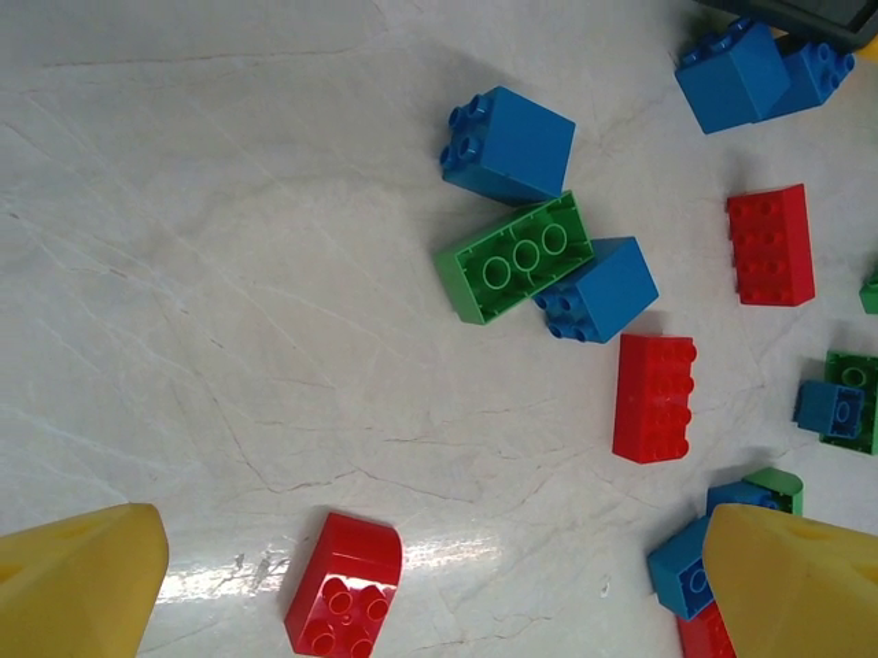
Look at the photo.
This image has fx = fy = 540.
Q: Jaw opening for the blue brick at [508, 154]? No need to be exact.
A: 5 cm
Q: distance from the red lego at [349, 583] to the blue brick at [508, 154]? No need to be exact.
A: 17 cm
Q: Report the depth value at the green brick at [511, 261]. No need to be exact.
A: 22 cm
